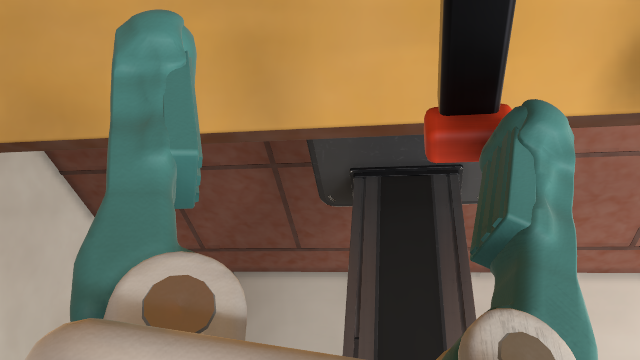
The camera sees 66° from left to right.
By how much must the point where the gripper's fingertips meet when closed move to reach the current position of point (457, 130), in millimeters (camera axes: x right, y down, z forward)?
(29, 8, 11)

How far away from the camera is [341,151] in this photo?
1045 mm

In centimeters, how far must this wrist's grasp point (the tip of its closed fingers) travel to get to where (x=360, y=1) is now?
8.2

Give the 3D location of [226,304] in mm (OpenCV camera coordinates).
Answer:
(-13, 17, 67)

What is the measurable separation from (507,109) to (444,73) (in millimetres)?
22

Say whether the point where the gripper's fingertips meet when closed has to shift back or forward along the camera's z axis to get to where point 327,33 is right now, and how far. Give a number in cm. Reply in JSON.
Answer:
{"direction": "forward", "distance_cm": 7.9}

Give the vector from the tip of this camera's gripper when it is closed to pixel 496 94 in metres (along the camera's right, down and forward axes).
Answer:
(0.039, -0.001, 0.008)

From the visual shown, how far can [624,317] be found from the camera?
5.211 feet

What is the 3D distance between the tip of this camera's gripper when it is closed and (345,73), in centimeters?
9.6

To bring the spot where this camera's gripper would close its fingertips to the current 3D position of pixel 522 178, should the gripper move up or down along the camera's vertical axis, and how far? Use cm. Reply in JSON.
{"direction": "down", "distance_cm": 2.1}

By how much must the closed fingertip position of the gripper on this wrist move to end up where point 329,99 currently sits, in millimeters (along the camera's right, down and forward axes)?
(-3, -15, 104)

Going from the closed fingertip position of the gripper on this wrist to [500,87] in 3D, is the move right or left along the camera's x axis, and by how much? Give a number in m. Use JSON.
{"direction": "right", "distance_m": 0.039}

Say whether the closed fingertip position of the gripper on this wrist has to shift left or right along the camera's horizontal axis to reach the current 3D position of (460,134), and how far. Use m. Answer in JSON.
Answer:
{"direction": "right", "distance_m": 0.030}

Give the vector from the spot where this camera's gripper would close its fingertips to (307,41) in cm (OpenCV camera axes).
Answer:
(-1.2, -3.6, 8.3)

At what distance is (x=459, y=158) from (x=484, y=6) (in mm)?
41

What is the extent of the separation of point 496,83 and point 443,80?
1.3cm

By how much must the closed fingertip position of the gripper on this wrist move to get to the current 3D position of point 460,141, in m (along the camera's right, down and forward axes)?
(0.030, 0.011, 0.011)

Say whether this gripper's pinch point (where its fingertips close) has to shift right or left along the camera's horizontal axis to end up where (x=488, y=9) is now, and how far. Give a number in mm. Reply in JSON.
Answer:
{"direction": "right", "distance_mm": 31}

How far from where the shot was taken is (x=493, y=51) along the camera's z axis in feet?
0.393

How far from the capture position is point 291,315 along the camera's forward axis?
1765mm
